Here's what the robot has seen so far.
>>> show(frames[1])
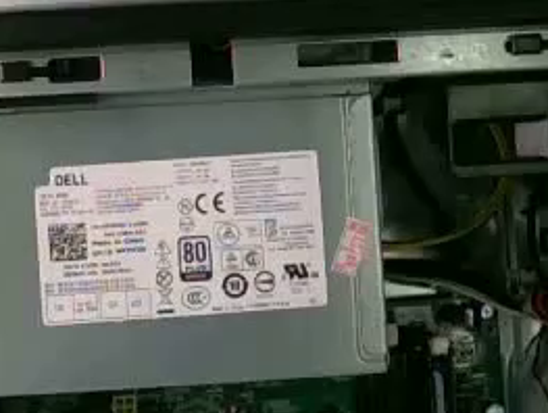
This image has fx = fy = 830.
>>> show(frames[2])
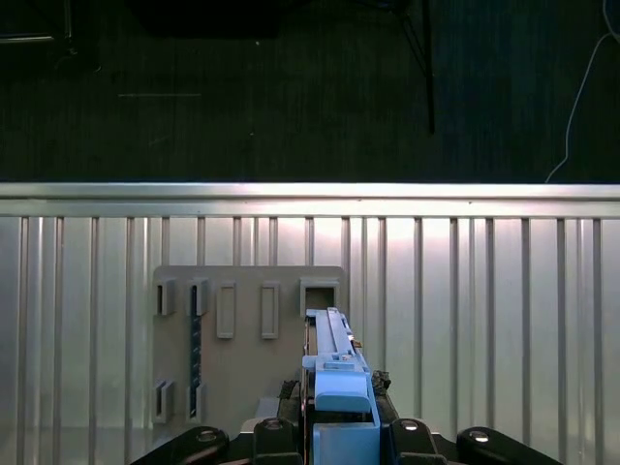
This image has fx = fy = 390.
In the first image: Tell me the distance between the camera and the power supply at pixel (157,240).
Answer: about 22.2 centimetres
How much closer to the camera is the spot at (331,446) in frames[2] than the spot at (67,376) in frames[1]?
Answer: 10.1 centimetres
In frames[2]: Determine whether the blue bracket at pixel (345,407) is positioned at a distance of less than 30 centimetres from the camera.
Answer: yep
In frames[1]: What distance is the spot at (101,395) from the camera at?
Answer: about 36.0 centimetres
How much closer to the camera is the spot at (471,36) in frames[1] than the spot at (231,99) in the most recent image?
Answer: 100.8 centimetres
